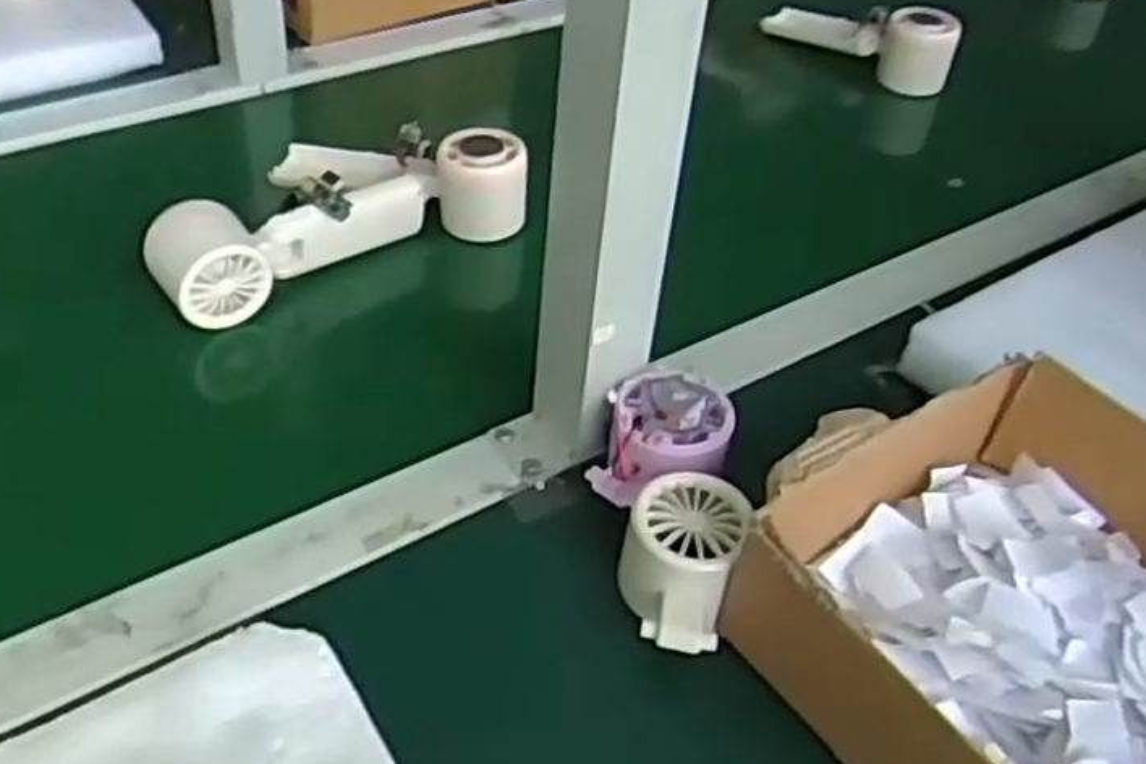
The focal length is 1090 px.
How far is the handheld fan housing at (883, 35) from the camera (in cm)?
90.0
